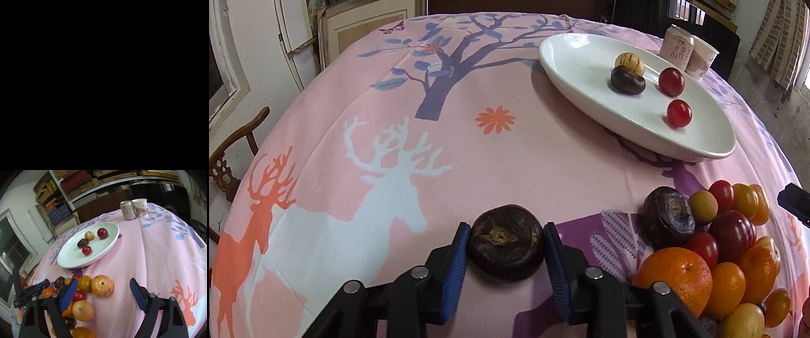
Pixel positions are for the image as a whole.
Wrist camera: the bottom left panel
estimated width of the round yellow-orange fruit at (x=102, y=285): 42 mm.
farther of the drink can at (x=128, y=210) and the round yellow-orange fruit at (x=102, y=285): The drink can.
